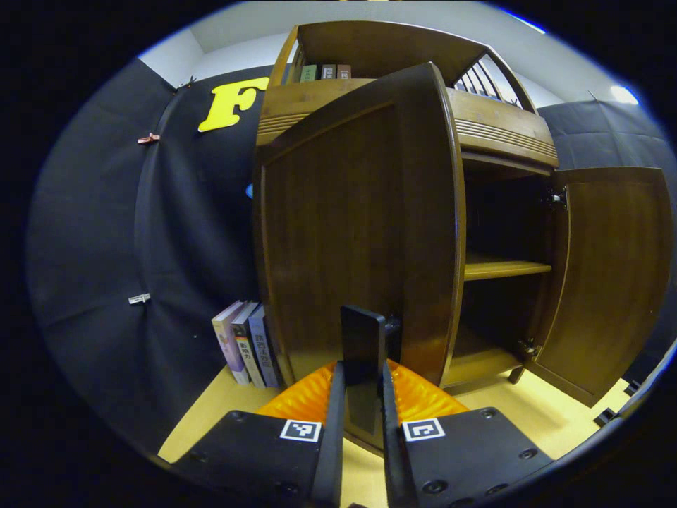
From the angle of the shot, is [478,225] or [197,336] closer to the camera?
[478,225]

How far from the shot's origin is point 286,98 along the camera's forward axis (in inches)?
11.06

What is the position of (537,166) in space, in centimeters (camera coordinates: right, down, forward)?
(37.5, -19.9, 27.4)

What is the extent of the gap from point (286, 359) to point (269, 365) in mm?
214

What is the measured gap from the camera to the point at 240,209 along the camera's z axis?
73.4cm

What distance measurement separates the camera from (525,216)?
1.255 ft

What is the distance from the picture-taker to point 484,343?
50.0 cm

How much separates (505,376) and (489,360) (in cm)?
11.7

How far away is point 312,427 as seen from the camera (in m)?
0.059

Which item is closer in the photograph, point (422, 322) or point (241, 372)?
point (422, 322)

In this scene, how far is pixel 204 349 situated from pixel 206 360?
0.227ft

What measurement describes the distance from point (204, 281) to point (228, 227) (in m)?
0.260

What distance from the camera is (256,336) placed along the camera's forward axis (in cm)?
48.6

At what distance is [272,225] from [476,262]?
1.324 ft

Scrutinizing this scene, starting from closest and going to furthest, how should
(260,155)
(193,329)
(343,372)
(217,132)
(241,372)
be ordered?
(343,372) → (260,155) → (241,372) → (217,132) → (193,329)

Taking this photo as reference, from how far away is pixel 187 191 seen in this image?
69.7cm

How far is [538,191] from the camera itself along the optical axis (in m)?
0.318

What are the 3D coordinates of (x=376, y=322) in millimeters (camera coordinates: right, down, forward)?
(18, 38, 103)

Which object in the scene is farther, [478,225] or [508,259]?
[478,225]

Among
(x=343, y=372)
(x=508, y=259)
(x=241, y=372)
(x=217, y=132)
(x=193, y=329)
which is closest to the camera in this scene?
(x=343, y=372)

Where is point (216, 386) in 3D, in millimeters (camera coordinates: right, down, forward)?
(-373, 433, 482)

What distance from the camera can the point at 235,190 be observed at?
72.0 cm

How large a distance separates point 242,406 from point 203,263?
58.1 centimetres
